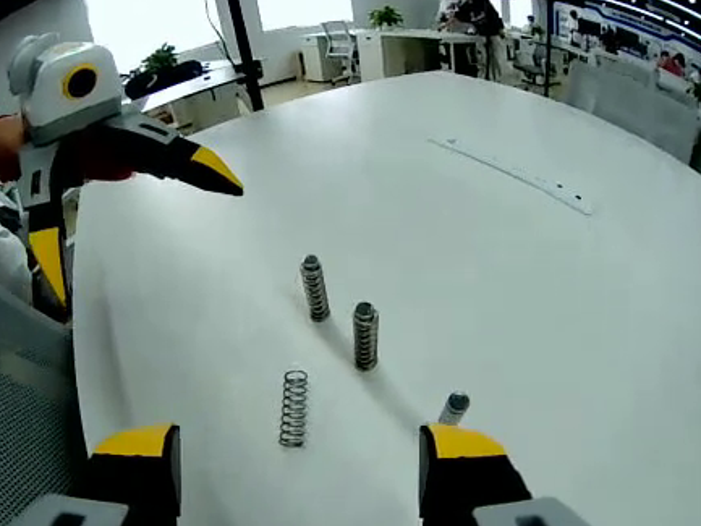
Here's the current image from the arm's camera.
- please estimate depth for the bare pin @ [454, 408]
a: 10.8 in
b: 5.8 in
- b: 5.8 in
- Please tell me the depth of the loose spring @ [293, 408] as seen from the camera.
a: 21.3 in
b: 8.1 in
c: 13.2 in
- b: 8.1 in
- If you measured from the camera, would point [52, 191] or point [488, 12] be closer?
a: point [52, 191]
b: point [488, 12]
- a: point [52, 191]
- Give me the depth of point [18, 335].
a: 13.8 in
b: 7.8 in
c: 4.4 in
- b: 7.8 in
- Point [276, 36] closer than 65 in to the lens?
a: No
b: Yes
- a: No
- How distant is the bare pin @ [454, 408] from the loose spring @ [293, 408]?
a: 6.2 in
b: 4.2 in
- b: 4.2 in
- How far apart are point [358, 130] and point [52, 191] in real space, point to point?
a: 10.9 in
b: 3.0 in
c: 20.6 in
d: 5.7 in
- c: 20.6 in
